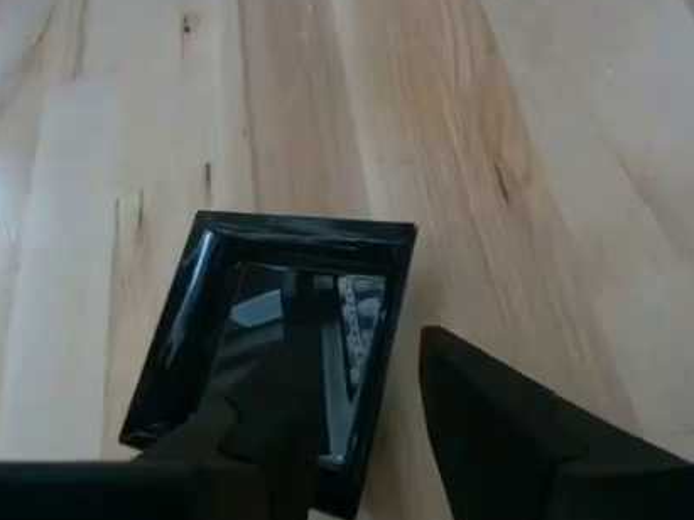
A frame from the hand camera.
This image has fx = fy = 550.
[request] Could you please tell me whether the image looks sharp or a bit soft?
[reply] The image looks a bit soft and slightly blurry.
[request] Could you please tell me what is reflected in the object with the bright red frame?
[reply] The frame is actually black.
[request] Which one is deeper in the image, point (598, 195) or point (363, 5)? Reply in plain English.
[reply] Comparing how far point (363, 5) and point (598, 195) are from the camera, the farther is point (363, 5).
[request] Distance of the table at (590, 154) from camera < 7 cm?
[reply] no
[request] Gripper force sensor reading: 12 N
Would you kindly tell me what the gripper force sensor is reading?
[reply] The gripper force sensor is reading 12 N.
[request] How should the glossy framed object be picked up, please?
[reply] Gently, by the edges of its frame.
